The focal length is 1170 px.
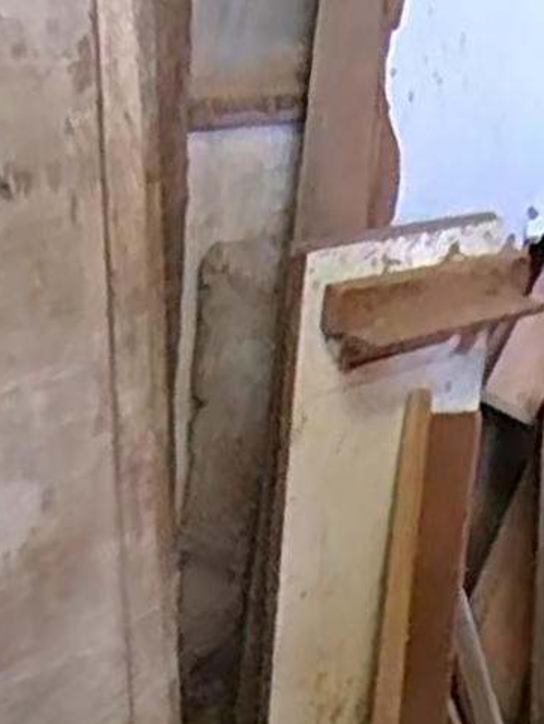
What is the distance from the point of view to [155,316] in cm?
120.1

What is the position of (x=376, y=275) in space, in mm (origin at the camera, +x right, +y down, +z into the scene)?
(121, -100, 1347)

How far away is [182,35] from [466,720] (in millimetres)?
1023

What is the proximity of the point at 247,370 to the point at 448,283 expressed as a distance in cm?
27.1

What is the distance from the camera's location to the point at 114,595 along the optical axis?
1311 mm

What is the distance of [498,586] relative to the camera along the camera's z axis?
67.65 inches

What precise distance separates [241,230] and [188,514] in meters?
0.376

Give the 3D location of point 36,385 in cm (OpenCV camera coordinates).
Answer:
(-22.5, 2.1, 116.0)

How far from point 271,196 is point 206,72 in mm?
202

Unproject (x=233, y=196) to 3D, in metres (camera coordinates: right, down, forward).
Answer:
(-0.045, -0.200, 1.403)

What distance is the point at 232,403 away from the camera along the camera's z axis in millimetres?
1483

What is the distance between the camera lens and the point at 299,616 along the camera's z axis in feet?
4.632

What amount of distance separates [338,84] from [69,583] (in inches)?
24.44

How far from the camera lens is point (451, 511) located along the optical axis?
162.4 cm

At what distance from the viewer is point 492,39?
144.0cm

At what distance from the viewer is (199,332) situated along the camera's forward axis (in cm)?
143.2

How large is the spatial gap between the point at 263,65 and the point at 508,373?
1.948 feet

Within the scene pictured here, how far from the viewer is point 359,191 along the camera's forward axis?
1.399 metres
